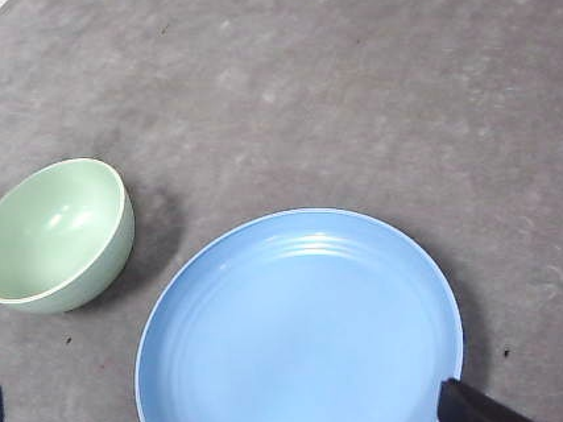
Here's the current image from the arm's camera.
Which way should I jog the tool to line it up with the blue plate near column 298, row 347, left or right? Right
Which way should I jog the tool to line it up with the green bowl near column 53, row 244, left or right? Left
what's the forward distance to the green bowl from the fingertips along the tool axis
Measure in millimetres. 390 mm
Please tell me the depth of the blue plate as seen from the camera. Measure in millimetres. 372 mm
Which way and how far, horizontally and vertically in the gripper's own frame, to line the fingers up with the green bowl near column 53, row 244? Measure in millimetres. 148 mm to the left, then 108 mm down
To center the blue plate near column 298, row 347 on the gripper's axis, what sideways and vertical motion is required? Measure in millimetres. 49 mm to the right, then 116 mm down
